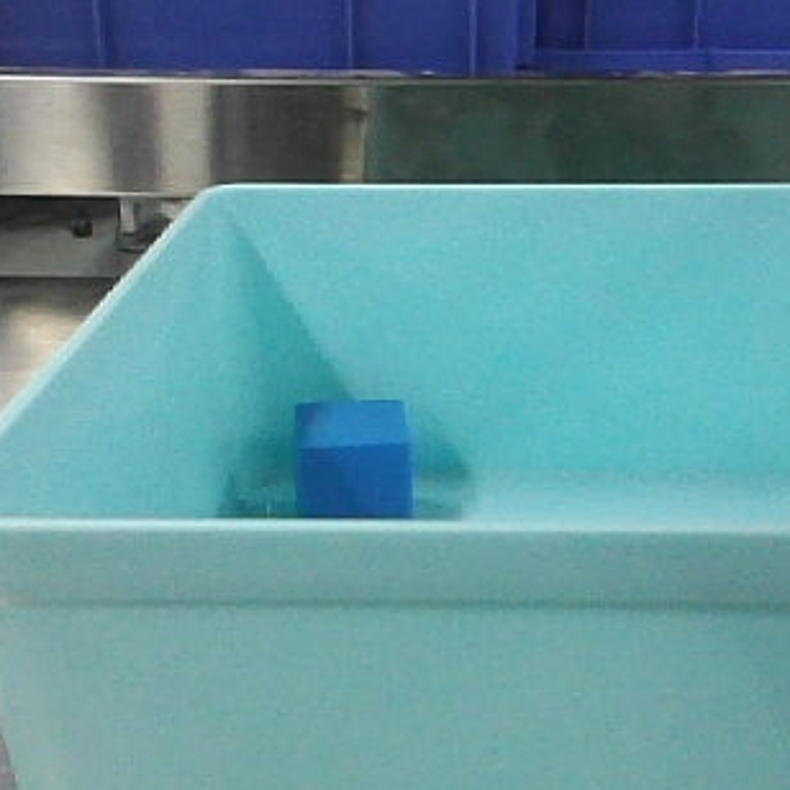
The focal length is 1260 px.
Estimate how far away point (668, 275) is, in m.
0.409
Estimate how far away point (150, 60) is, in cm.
69.9
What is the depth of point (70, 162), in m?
0.633
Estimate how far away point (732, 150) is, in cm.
61.9
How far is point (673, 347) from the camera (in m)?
0.416
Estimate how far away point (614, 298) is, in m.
0.413
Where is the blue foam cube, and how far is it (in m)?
(357, 457), 0.377 m
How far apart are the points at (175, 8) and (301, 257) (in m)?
0.344
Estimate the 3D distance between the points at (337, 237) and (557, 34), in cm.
43.0
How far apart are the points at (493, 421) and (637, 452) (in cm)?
5.0
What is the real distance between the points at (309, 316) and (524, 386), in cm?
7.6
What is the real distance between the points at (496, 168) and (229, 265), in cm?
25.3
